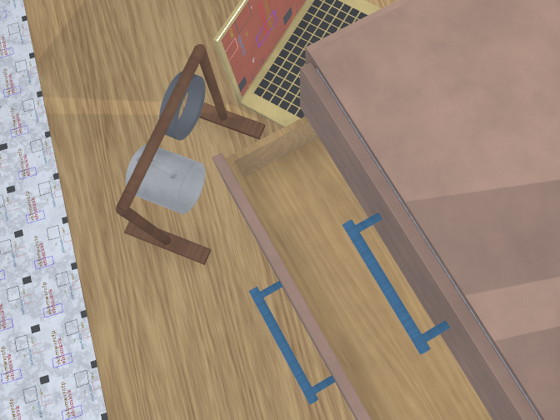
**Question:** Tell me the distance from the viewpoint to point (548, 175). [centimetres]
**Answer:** Around 42.4 cm.

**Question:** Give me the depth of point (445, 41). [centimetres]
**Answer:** Around 45.8 cm.

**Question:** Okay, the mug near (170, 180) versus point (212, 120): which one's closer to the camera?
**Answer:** The mug near (170, 180).

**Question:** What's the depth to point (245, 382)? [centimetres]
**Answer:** Around 85.9 cm.

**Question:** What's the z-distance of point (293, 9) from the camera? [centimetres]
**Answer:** Around 98.1 cm.

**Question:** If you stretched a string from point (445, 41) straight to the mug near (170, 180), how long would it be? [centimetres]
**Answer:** Around 44.4 cm.

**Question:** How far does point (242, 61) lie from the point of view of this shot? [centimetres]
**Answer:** Around 89.5 cm.

